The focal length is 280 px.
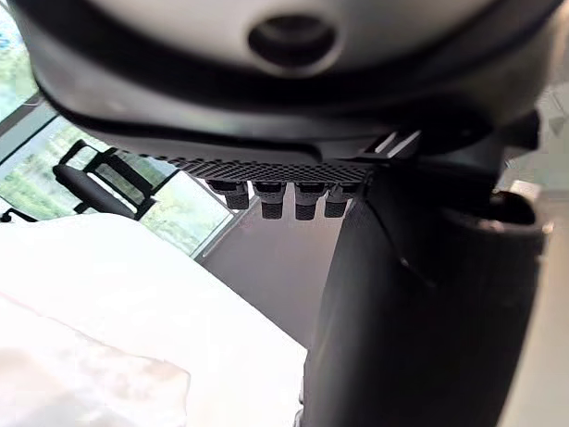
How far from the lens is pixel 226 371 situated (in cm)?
46.3

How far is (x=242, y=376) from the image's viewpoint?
1.605 feet

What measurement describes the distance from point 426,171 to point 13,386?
11.67 inches

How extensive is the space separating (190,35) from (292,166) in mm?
35

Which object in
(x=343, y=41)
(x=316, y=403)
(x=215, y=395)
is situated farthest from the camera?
(x=215, y=395)

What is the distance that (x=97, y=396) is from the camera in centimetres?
24.0

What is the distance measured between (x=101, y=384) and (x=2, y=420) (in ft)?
0.298

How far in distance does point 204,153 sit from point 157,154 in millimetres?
12

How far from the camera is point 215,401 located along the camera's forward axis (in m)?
0.365

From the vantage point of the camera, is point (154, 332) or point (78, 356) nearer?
point (78, 356)

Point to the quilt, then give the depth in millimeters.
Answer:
[97,362], 275 millimeters

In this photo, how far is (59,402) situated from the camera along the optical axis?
0.210 meters

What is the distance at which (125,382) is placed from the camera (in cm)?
27.7

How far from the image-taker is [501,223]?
5.0 centimetres

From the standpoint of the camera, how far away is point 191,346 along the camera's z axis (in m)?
0.454

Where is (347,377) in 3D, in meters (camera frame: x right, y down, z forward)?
(0.014, 0.036, 0.059)

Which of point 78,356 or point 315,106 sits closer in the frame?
point 315,106

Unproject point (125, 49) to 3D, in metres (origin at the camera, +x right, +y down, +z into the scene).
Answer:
(-0.025, -0.026, 0.046)
